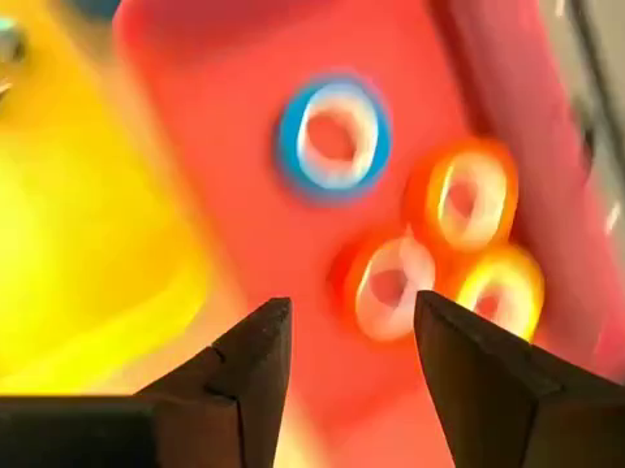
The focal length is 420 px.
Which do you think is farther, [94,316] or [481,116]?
[481,116]

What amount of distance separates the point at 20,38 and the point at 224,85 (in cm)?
9.4

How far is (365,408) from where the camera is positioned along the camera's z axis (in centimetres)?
25.2

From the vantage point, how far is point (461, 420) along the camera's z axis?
0.08 meters

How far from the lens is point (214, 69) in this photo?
0.718 feet

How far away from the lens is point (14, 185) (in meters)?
0.20

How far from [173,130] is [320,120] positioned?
7.7 cm

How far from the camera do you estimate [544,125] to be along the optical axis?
21.7 cm

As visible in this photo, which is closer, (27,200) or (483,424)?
(483,424)

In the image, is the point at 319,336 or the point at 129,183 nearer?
the point at 129,183

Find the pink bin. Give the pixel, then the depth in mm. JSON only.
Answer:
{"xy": [219, 90], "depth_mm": 222}

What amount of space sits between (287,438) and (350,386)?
4.7 centimetres

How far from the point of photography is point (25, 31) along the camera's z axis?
197mm

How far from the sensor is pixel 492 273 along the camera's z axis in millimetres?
243

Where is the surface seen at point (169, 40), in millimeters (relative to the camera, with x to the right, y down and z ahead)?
(-66, -89, 193)

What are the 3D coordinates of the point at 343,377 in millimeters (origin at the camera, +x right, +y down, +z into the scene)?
(18, 85, 248)

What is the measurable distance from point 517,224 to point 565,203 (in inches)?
1.44

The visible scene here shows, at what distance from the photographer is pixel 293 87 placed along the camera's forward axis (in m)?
0.23
